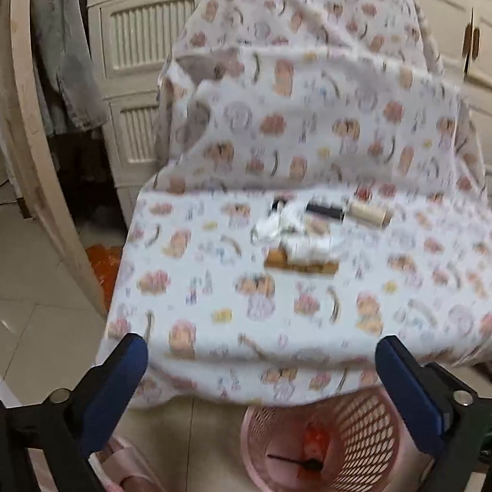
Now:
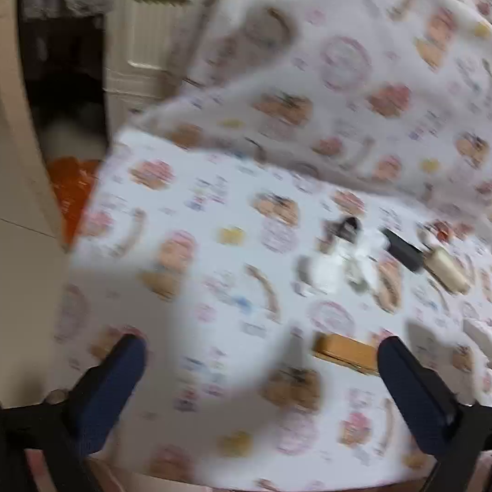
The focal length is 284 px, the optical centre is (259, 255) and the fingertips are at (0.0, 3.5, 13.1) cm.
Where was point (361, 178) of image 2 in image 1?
[285, 179]
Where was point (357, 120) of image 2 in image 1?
[261, 144]
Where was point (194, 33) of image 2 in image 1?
[167, 127]
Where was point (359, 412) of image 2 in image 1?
[306, 295]
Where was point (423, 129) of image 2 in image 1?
[304, 132]
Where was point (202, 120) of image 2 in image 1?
[182, 172]
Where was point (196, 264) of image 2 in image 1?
[192, 241]
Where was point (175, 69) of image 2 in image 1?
[162, 154]
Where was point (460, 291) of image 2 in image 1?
[383, 223]
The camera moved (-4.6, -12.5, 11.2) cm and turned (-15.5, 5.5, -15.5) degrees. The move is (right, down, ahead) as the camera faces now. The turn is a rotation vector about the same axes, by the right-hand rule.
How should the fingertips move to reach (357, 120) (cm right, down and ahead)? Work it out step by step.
Same point in image 1: (261, 144)
Lens distortion: too large to triangulate
Depth ~ 17.1 cm
Right of the camera ~ 6.7 cm
Down from the camera ~ -9.3 cm
Offset = (right, down, depth) - fingertips = (6.7, -9.3, 17.1) - (0.0, 3.5, 13.1) = (6.7, -12.8, 4.0) cm
Would closing now pinch that exact spot? no
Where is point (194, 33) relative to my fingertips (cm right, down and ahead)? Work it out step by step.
Same point in image 1: (167, 127)
Lens distortion: too large to triangulate
Depth ~ 19.3 cm
Right of the camera ~ -5.8 cm
Down from the camera ~ -20.0 cm
Offset = (right, down, depth) - fingertips = (-5.8, -20.0, 19.3) - (0.0, 3.5, 13.1) = (-5.8, -23.5, 6.2) cm
Would closing now pinch that exact spot? no
